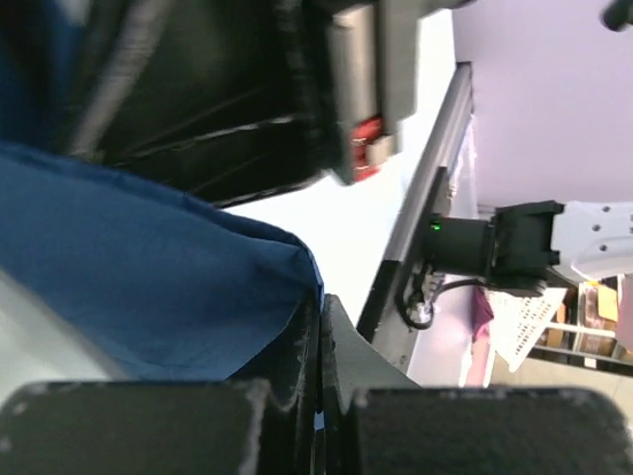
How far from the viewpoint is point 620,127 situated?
2.050ft

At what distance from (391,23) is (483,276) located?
39.8 centimetres

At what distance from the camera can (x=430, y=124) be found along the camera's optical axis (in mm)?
500

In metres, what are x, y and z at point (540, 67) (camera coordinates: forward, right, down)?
(0.611, 0.307, -0.233)

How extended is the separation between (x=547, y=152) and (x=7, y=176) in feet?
2.450

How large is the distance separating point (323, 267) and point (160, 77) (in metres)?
0.198

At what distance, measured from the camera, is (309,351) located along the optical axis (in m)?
0.097

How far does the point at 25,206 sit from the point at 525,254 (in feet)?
1.315

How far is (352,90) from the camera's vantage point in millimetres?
105

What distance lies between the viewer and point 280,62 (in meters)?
0.116

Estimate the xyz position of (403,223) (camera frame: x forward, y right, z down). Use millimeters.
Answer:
(436, 85, -13)

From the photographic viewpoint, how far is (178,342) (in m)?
0.148

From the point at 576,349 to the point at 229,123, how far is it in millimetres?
4700

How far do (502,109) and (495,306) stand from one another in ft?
1.308

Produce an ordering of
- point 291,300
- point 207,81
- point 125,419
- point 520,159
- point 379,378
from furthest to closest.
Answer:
point 520,159 > point 291,300 > point 207,81 > point 379,378 > point 125,419

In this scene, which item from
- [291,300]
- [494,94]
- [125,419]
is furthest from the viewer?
[494,94]

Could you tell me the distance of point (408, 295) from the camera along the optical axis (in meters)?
0.433

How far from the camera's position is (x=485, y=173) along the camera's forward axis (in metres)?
0.777

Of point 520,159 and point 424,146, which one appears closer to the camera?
point 424,146

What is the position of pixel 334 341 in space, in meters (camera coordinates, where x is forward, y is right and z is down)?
(0.101, 0.004, 0.023)

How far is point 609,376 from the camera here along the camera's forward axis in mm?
3887

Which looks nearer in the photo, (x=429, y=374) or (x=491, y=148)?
(x=429, y=374)
